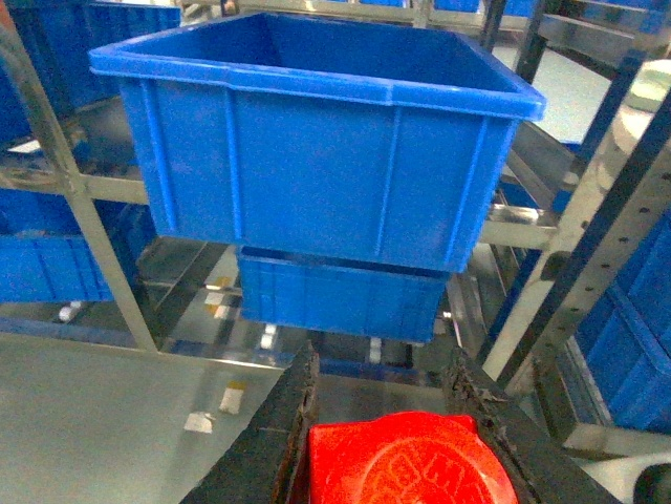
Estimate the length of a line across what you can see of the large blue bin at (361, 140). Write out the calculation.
True span ≈ 32.1 cm
Opposite edges: (125, 110), (506, 159)
Span in pixels = √((506 − 125)² + (159 − 110)²) = 384 px
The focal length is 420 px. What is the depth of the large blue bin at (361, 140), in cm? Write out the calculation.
Depth = focal length × true span / span in pixels = 420 × 32.1 / 384 = 35.1 cm
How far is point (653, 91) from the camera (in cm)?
41.5
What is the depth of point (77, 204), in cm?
58.4
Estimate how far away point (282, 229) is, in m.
0.400
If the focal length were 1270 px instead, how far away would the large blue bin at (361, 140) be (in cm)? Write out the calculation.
Depth = focal length × true span / span in pixels = 1270 × 32.1 / 384 = 106.2 cm
